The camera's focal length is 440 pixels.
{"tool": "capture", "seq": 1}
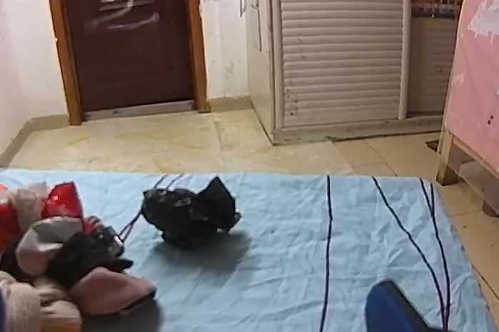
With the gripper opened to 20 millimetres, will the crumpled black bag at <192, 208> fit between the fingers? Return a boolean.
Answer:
false
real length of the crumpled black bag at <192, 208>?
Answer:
69 millimetres
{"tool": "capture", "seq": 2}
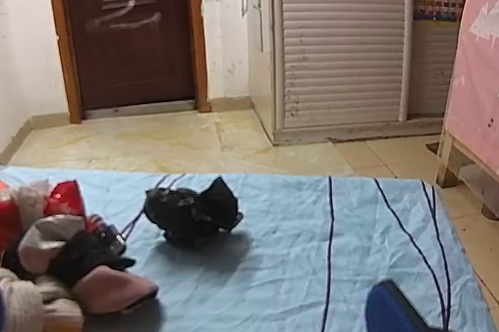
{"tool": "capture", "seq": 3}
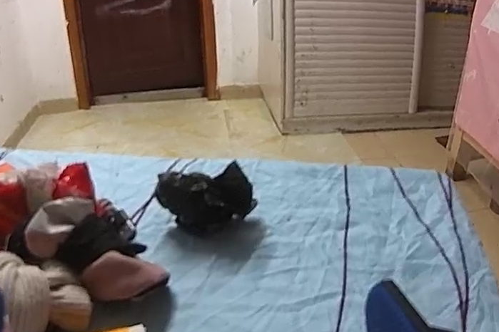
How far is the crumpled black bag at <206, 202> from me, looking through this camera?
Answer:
313 millimetres
